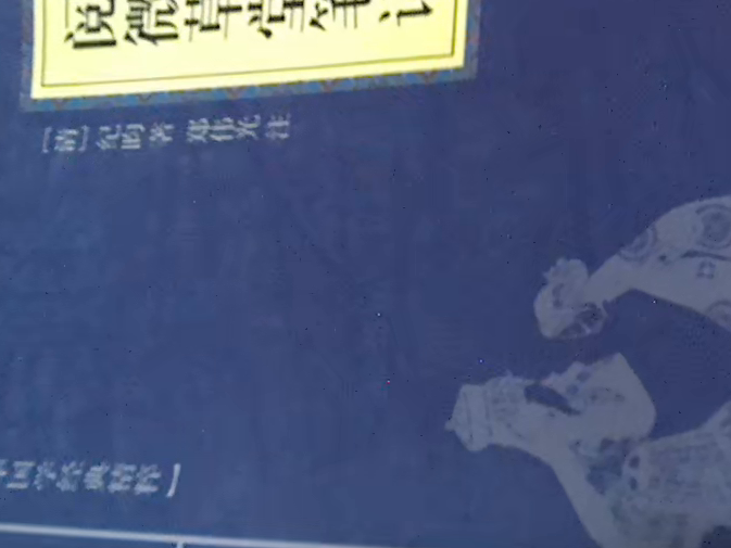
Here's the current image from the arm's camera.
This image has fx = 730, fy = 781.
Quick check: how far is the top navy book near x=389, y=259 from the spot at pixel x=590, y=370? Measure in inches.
about 1.5 in
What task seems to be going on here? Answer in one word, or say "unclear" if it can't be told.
Unclear
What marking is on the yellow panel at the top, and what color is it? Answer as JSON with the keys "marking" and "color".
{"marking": "large Chinese characters", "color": "black"}
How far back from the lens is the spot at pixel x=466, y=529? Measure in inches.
about 4.1 in
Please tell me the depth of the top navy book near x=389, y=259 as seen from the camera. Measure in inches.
about 5.0 in
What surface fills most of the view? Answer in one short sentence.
A dark blue book cover fills almost the whole view.
